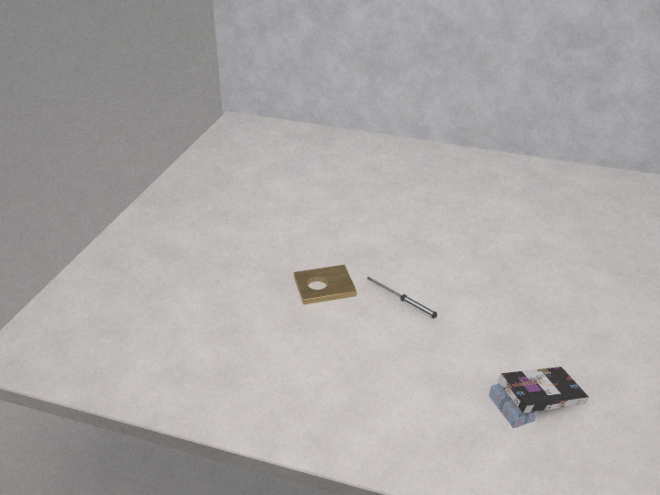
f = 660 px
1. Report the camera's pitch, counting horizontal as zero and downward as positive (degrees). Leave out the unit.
36
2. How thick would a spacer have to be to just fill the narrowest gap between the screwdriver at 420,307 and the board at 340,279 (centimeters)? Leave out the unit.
2.8
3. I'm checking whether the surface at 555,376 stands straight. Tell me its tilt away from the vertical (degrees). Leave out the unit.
76
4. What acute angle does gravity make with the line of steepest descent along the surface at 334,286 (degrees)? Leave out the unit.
90
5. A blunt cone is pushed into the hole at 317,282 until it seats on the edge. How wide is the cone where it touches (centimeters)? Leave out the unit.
3.5
